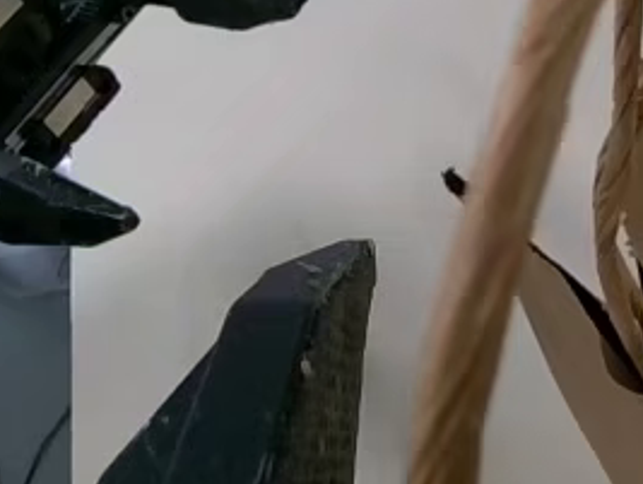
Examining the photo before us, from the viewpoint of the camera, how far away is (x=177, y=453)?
0.228 ft

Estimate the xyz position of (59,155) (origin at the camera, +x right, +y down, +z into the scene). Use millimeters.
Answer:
(-78, -27, 299)

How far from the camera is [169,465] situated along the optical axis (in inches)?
2.71

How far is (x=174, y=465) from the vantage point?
6.9 cm

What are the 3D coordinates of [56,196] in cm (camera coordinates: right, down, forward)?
(-6.4, -1.2, 24.4)

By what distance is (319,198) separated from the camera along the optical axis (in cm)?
43.1

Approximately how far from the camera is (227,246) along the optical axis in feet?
1.474

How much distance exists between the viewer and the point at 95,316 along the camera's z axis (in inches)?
18.76

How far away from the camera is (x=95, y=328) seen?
1.544 ft

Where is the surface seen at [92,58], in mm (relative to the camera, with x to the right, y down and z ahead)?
(-68, -56, 298)

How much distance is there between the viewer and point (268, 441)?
0.068 m

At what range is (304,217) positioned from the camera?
16.86 inches
